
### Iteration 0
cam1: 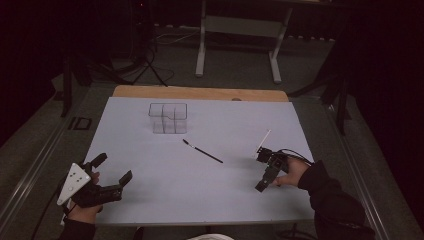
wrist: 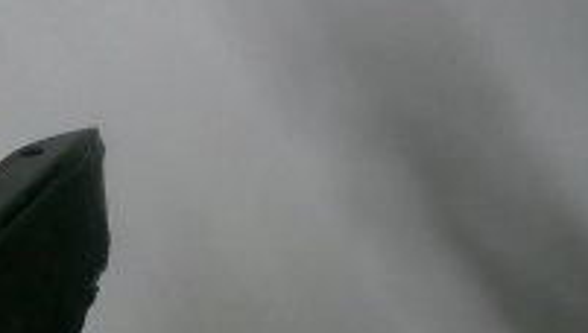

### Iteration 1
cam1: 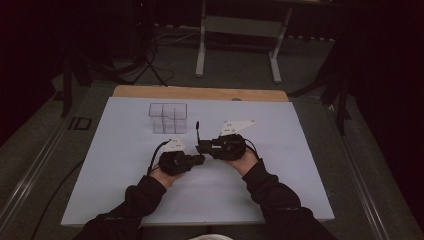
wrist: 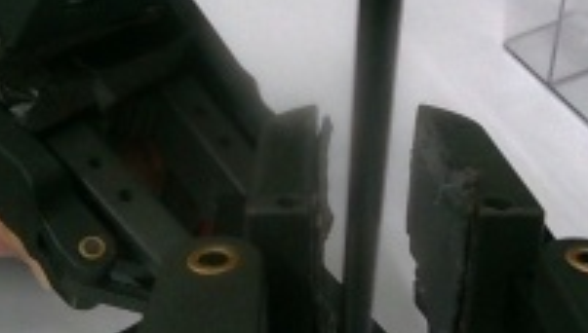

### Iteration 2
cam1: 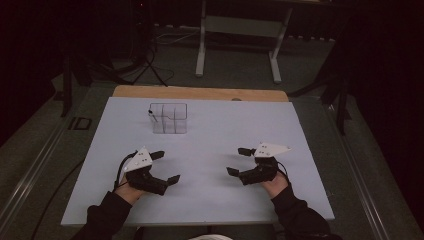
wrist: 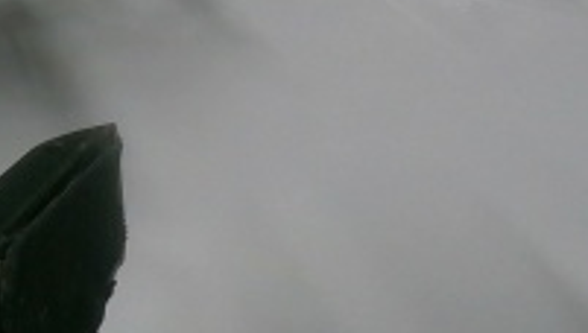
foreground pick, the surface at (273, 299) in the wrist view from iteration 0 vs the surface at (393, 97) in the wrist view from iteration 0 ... The surface at (393, 97) in the wrist view from iteration 0.
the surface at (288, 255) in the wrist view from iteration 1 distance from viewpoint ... 7.7 cm.
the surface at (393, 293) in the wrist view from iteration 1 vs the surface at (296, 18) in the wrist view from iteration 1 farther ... The surface at (296, 18) in the wrist view from iteration 1.
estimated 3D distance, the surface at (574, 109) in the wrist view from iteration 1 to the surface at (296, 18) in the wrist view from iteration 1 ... 16.6 cm.
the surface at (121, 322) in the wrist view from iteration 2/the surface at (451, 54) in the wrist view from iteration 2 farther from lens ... The surface at (451, 54) in the wrist view from iteration 2.
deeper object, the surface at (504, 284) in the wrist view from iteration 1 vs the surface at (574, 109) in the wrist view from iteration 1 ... The surface at (574, 109) in the wrist view from iteration 1.
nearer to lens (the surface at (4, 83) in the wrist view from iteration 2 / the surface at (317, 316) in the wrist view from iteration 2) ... The surface at (317, 316) in the wrist view from iteration 2.
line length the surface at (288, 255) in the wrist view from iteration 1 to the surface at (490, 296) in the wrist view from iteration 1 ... 2.6 cm.
